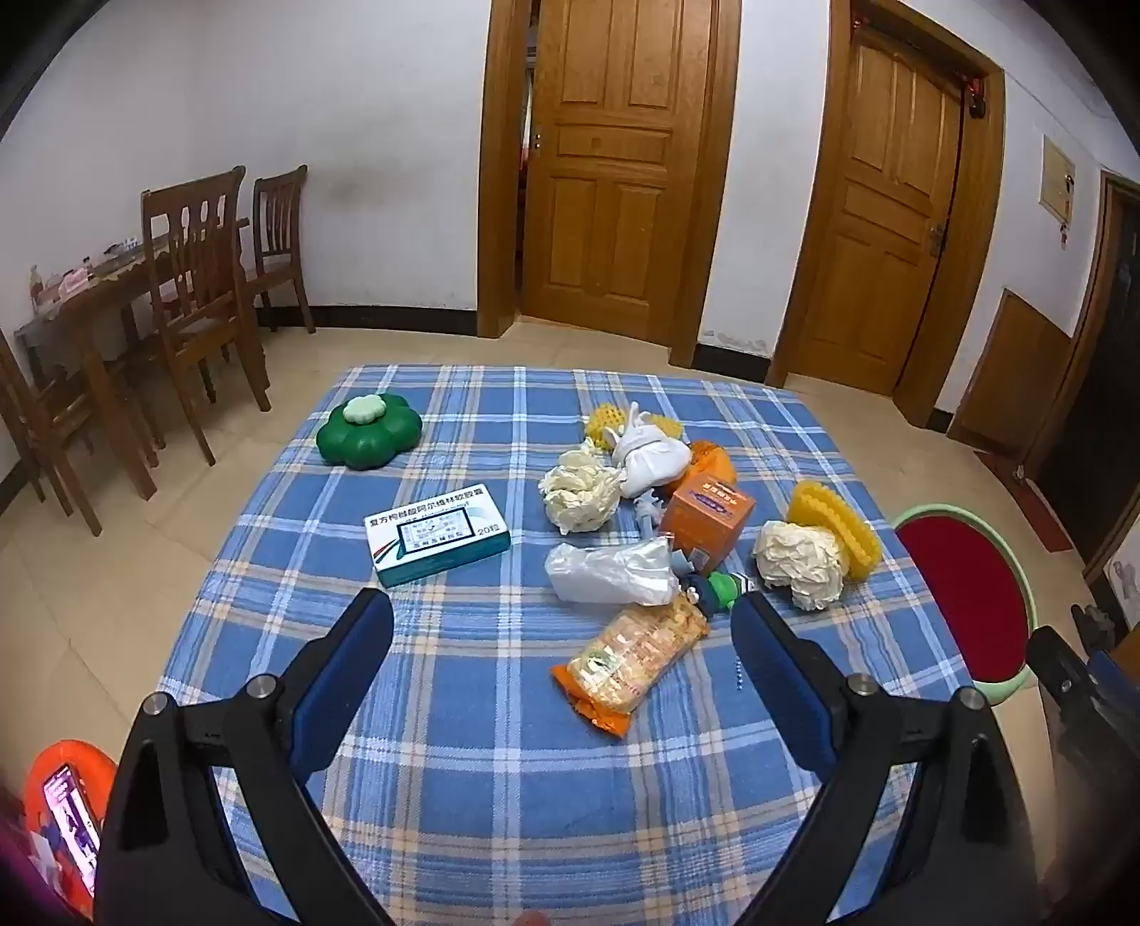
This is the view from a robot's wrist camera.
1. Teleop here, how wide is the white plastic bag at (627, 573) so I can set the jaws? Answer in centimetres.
3.1 centimetres
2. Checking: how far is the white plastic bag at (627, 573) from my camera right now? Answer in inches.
8.9 inches
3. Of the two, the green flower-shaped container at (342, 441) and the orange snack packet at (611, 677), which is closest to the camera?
the orange snack packet
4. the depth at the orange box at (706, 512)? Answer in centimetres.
25.5 centimetres
